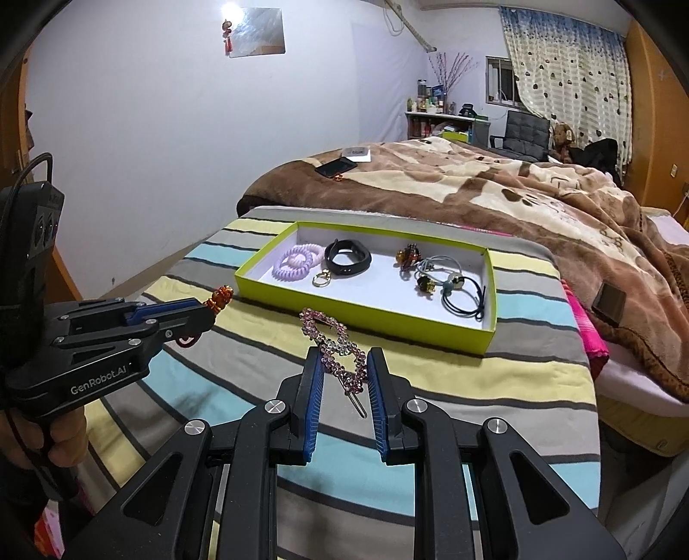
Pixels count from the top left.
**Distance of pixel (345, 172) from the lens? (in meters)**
0.905 m

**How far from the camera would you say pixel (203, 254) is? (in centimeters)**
40.4 cm

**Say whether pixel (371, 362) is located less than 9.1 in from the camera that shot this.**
yes

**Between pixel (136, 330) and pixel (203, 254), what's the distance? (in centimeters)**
32.9 cm

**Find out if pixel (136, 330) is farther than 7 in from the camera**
no

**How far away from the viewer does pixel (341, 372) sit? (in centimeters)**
12.0 cm

